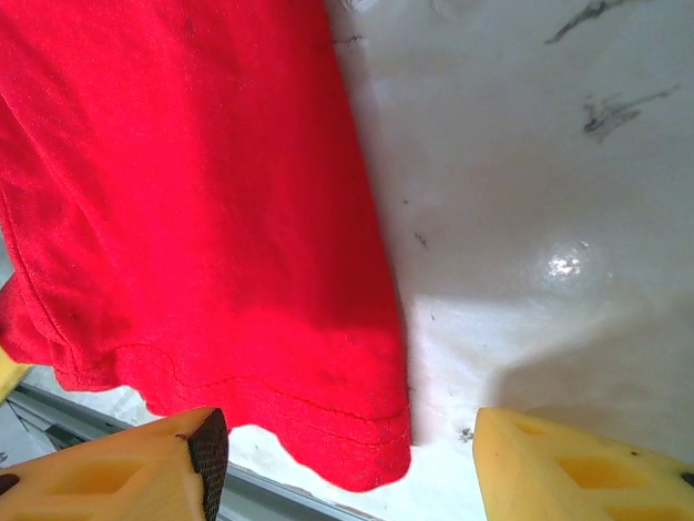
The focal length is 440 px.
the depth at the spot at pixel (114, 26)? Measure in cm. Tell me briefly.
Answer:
Roughly 10.1 cm from the viewpoint.
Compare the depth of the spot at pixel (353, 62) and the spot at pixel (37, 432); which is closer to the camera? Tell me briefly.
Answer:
The spot at pixel (353, 62) sits closer.
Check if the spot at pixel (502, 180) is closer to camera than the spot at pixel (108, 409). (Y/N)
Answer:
Y.
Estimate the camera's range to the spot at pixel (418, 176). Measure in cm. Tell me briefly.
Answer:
The depth is 8.0 cm.
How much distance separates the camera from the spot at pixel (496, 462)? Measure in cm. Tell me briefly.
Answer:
8.1 cm.
